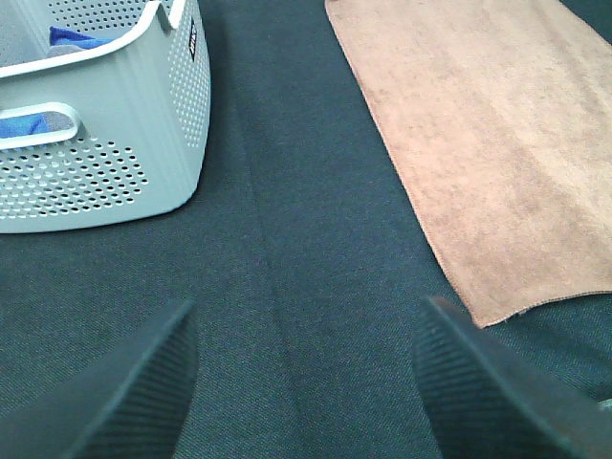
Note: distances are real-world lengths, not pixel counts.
straight-line distance the spot at pixel 70,130 to the spot at pixel 390,379: 12.2 inches
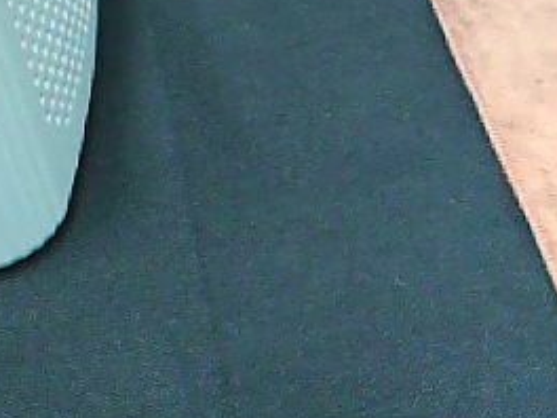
straight-line distance the spot at pixel 100,288 to the spot at pixel 110,163: 3.1 inches
